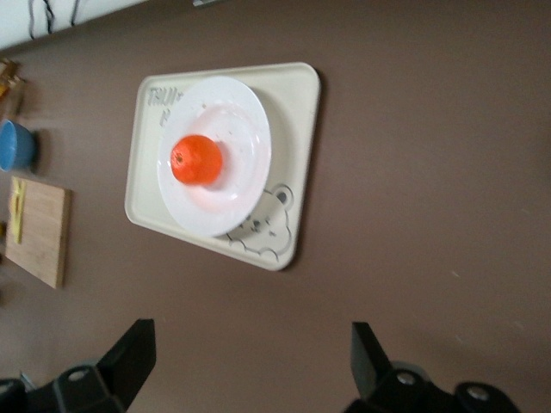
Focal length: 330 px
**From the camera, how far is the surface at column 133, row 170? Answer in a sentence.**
In camera coordinates, the surface at column 133, row 170 has a depth of 62.2 cm.

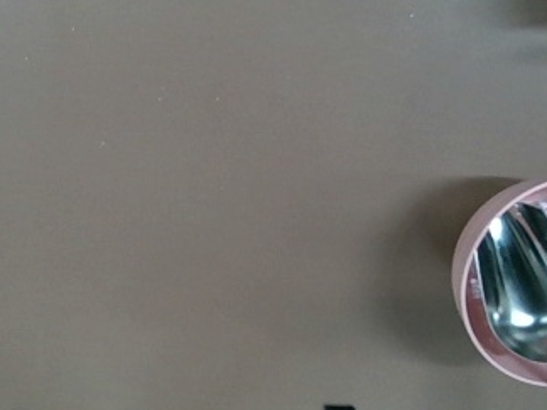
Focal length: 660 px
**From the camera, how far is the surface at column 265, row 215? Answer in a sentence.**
In camera coordinates, the surface at column 265, row 215 has a depth of 65.7 cm.

